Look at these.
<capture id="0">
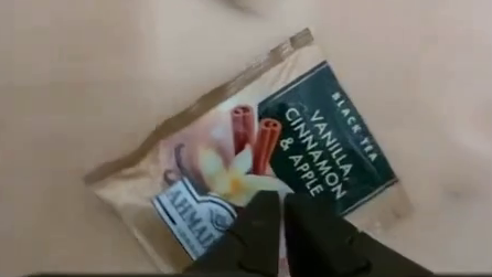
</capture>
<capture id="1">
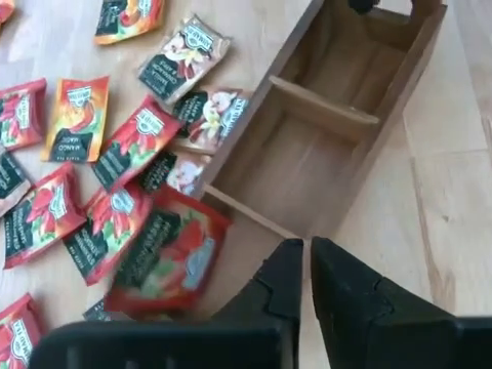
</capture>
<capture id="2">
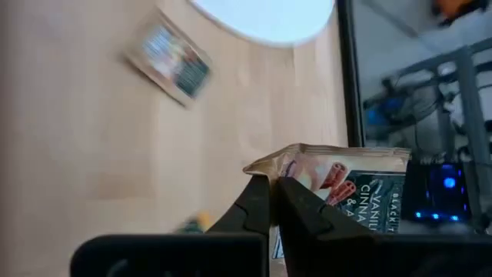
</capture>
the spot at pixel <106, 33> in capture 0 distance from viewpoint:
0.09 m
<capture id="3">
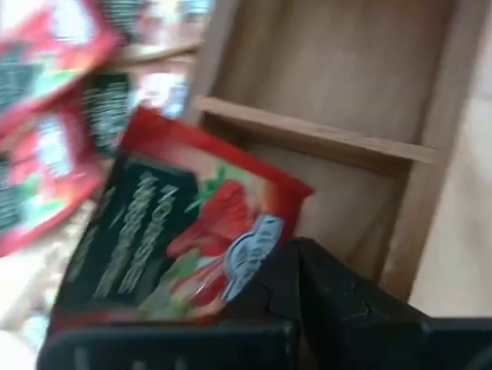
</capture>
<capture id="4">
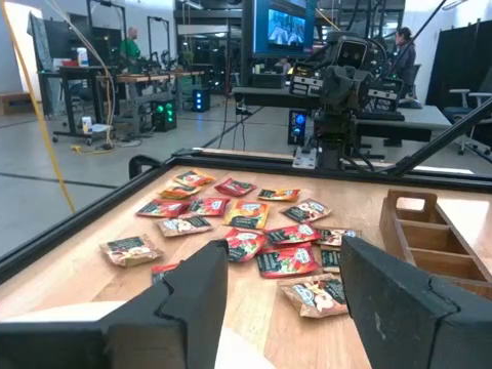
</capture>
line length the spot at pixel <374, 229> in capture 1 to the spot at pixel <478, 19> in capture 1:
0.17 m
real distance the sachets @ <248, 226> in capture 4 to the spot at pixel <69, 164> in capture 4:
3.52 m
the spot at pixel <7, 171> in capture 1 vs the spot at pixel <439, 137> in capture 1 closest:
the spot at pixel <439, 137> in capture 1
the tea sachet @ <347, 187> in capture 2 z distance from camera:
0.12 m
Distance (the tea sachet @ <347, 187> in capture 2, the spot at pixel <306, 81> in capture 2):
0.26 m
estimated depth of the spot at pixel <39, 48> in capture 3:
0.15 m
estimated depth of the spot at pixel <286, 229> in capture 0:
0.09 m
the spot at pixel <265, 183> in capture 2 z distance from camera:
0.09 m
